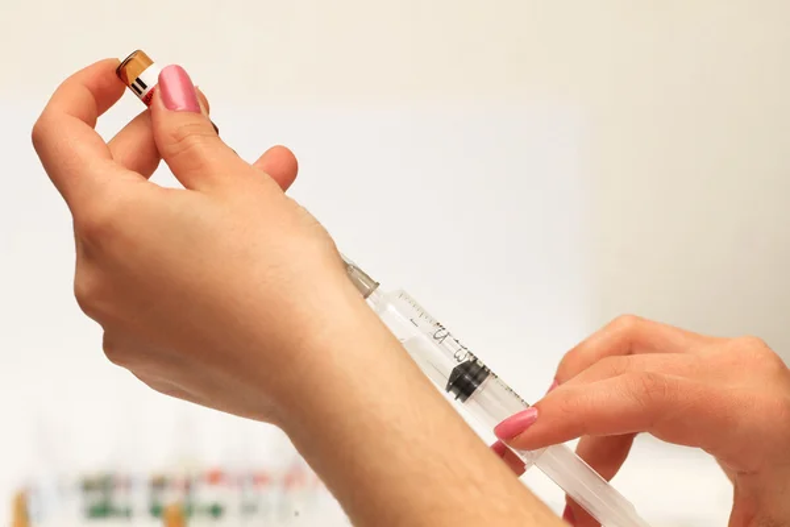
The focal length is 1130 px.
Input: What's the distance to the small glass vial near (x=140, y=75) from the camera position? (Unit: centimetres) A rough figure will do. Digits only.
Output: 40
